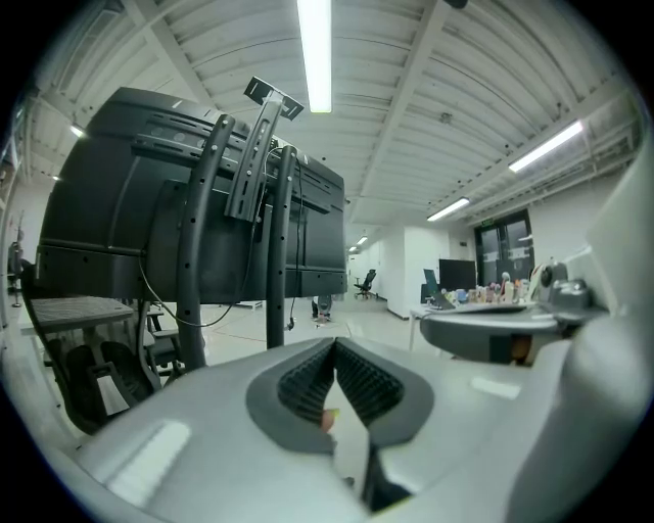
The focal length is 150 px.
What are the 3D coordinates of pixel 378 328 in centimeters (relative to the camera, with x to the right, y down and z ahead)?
(97.0, 132.7, 282.5)

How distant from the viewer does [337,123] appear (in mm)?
1492

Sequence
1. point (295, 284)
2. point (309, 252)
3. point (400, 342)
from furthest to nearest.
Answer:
point (400, 342) → point (309, 252) → point (295, 284)

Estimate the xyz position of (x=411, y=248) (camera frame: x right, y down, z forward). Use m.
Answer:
(2.044, -0.313, 3.581)

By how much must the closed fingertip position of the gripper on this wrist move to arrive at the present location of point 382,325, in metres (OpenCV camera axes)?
(1.108, 1.292, 2.891)

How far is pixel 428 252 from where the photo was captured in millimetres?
3583

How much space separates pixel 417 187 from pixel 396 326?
287.2cm

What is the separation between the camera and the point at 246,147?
35.7 centimetres

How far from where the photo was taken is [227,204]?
1.094 feet

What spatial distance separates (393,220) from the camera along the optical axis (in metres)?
4.04

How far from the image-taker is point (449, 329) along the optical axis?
9.2 cm

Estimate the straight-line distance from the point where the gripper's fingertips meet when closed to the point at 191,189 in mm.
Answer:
381

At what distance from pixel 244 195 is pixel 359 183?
2.91 meters

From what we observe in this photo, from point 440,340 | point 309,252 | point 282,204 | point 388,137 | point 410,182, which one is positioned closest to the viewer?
point 440,340

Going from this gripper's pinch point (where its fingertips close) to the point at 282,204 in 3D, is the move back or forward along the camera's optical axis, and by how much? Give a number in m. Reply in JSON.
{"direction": "forward", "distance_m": 0.293}

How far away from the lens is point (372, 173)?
2.22m

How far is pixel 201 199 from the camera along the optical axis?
25.6cm

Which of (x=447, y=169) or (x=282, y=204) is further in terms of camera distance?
(x=447, y=169)

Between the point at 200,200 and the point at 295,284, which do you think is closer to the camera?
the point at 200,200

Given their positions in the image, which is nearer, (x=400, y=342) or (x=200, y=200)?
(x=200, y=200)

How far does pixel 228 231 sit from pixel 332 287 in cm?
45.3

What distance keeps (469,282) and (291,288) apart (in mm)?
2064

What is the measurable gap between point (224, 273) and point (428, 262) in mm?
4261

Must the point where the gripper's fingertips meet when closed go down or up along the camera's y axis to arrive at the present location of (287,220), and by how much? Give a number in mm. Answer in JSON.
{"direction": "up", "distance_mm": 168}

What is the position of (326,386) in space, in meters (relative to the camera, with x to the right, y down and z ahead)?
(-0.002, 0.088, 0.090)

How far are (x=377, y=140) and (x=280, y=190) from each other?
2078 mm

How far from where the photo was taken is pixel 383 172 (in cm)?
237.8
